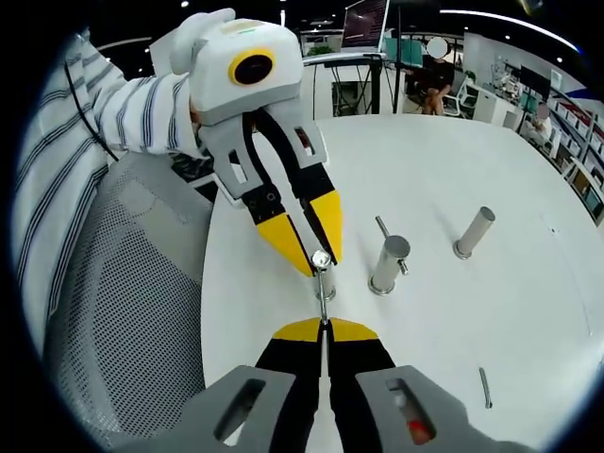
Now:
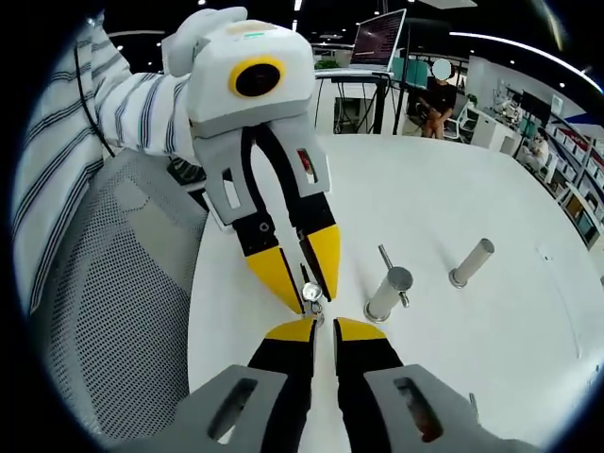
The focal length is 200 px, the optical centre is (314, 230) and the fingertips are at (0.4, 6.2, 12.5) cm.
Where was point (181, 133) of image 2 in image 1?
[183, 128]
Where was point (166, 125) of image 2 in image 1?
[168, 122]
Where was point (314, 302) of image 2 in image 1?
[323, 269]
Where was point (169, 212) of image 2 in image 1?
[175, 208]
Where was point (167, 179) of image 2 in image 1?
[172, 177]
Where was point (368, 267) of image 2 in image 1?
[369, 242]
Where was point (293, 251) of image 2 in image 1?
[298, 219]
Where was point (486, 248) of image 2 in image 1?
[486, 217]
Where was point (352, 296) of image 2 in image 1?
[357, 268]
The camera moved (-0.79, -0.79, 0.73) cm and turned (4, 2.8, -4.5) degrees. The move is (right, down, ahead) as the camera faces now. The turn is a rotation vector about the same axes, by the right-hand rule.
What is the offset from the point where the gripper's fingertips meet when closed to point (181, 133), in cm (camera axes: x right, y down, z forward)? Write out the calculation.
Same point in image 1: (183, 128)
Lens distortion: too large to triangulate
Depth by eye ≈ 15.1 cm
Right of the camera ≈ -13.4 cm
Down from the camera ≈ -9.8 cm
From the fingertips = (right, down, depth) − fingertips = (-13.4, -9.8, 15.1) − (0.4, 6.2, 12.5) = (-13.8, -16.0, 2.6) cm
Between the fingers? no
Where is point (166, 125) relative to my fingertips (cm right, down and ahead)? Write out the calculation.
Same point in image 1: (168, 122)
Lens distortion: too large to triangulate
Depth by eye ≈ 14.0 cm
Right of the camera ≈ -15.1 cm
Down from the camera ≈ -10.8 cm
From the fingertips = (right, down, depth) − fingertips = (-15.1, -10.8, 14.0) − (0.4, 6.2, 12.5) = (-15.5, -17.0, 1.5) cm
Between the fingers? no
